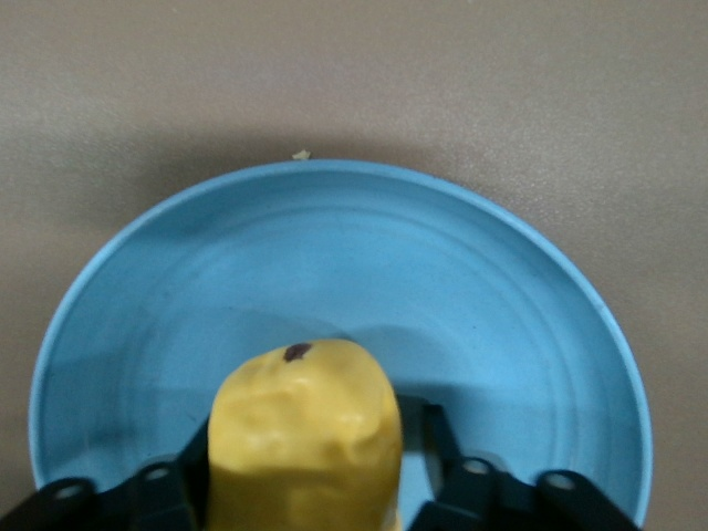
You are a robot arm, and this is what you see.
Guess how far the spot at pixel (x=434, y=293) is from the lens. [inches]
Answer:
5.6 inches
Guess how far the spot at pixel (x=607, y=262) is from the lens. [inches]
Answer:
5.6 inches
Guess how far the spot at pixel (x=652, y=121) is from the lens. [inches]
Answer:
5.2 inches
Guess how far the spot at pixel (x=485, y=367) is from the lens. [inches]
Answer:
5.8 inches
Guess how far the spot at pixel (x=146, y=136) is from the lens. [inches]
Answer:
5.6 inches
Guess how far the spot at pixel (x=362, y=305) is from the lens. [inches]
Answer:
5.7 inches
